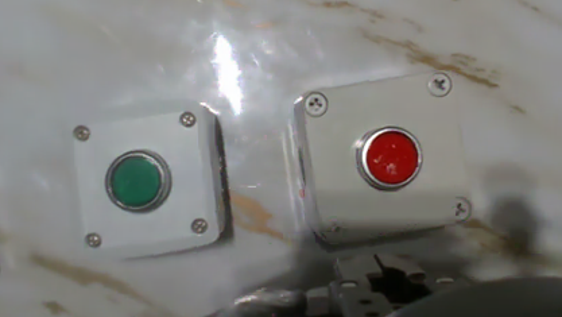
Operator: Work out how far pixel [95, 207] is from the camera's viewpoint.
A. 61 centimetres B. 29 centimetres
Robot: B.
Operator: Estimate how far from the lens pixel [471, 3] is.
A. 36 centimetres B. 22 centimetres C. 57 centimetres D. 14 centimetres
Robot: A.
Operator: Looking at this photo, what's the depth of the green-button box at [142, 184]?
A. 4 centimetres B. 29 centimetres C. 15 centimetres D. 8 centimetres
Robot: B.
Operator: is pixel [101, 286] more distant from the lens than the red-button box at [387, 157]
A. Yes B. No
Robot: A.
Operator: Of pixel [414, 150] and pixel [241, 219], which sits deeper in the scene?
A. pixel [241, 219] B. pixel [414, 150]
Robot: A.
Operator: Would you say pixel [522, 142] or pixel [410, 149] is farther from the camera?
A. pixel [522, 142] B. pixel [410, 149]
Robot: A.
